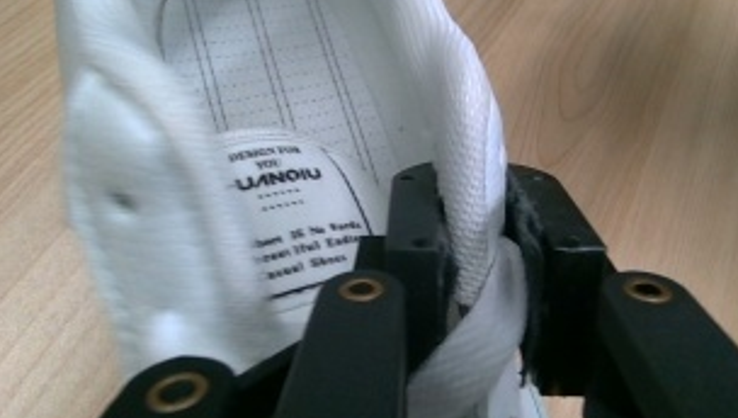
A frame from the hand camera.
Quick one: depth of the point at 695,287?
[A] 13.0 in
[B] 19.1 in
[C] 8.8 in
[C]
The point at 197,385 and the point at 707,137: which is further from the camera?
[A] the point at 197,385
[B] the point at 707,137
[B]
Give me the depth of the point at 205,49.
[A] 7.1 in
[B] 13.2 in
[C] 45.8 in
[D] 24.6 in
[A]
